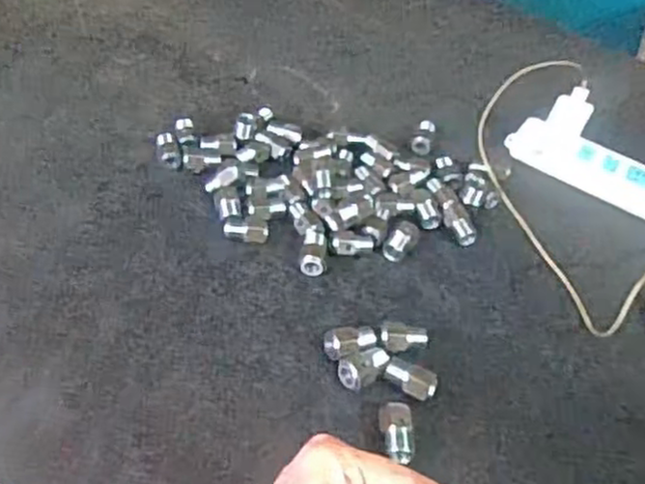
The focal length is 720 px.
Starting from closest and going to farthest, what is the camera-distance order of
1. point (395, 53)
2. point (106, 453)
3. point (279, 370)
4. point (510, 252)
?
point (106, 453) → point (279, 370) → point (510, 252) → point (395, 53)

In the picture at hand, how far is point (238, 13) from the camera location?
99.6 centimetres

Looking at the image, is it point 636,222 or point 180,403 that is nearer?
point 180,403

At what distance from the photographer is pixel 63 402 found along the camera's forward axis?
1.779 feet

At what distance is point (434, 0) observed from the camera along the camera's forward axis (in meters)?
1.092

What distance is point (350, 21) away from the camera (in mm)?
1040

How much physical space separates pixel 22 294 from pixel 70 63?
0.360 metres

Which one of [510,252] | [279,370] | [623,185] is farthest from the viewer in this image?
[623,185]

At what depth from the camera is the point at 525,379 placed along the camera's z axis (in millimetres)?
672

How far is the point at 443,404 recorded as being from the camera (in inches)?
24.62

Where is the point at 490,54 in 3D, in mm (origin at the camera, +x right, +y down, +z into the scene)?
(233, -270, 1055)

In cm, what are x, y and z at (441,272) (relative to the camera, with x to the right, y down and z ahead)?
(11.0, 2.7, 73.0)

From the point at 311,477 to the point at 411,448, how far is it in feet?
0.778

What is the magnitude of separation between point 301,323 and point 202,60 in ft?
1.362

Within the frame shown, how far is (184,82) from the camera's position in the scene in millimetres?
863

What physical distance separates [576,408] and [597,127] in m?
0.780

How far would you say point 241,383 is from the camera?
1.943 feet

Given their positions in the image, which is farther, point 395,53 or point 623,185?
point 395,53

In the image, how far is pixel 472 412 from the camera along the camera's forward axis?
0.633 m

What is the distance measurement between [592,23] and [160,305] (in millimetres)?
2419

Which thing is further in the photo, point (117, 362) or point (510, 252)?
point (510, 252)

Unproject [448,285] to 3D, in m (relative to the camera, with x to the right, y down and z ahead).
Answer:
(0.115, 0.039, 0.721)

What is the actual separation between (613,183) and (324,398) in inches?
17.39
